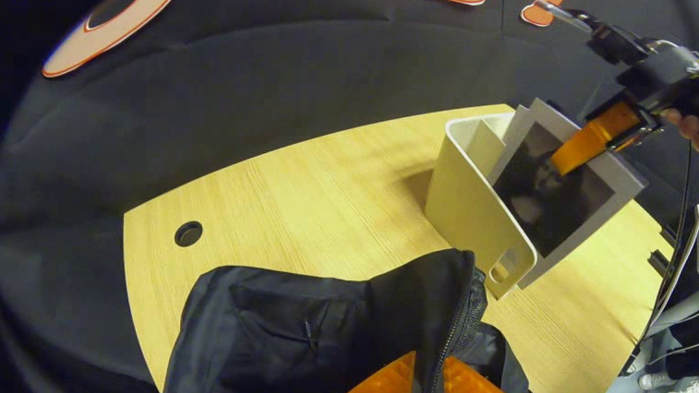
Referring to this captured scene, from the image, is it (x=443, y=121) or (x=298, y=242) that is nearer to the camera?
(x=298, y=242)

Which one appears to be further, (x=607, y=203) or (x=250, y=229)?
(x=250, y=229)

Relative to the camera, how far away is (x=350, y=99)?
60.0 centimetres

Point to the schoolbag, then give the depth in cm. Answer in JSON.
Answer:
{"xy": [280, 340], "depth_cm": 28.7}

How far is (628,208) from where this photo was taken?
0.585 m

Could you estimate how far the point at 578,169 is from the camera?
0.258 meters

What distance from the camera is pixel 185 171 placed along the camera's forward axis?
1.774 ft

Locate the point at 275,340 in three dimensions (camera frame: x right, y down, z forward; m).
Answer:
(-0.092, 0.174, 0.287)

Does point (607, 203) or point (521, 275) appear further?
point (521, 275)

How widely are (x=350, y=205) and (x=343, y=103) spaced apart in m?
0.255

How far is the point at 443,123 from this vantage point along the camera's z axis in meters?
0.738

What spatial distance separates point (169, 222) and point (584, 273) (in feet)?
2.681

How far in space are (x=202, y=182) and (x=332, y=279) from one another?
38.5 cm

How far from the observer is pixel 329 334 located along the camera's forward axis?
0.973 feet

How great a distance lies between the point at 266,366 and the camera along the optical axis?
26.2 cm

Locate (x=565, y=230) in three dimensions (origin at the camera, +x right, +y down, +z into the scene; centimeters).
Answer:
(26.2, 3.8, 29.0)

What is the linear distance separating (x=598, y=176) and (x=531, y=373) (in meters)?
0.330

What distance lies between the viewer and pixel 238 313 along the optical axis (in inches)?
12.15
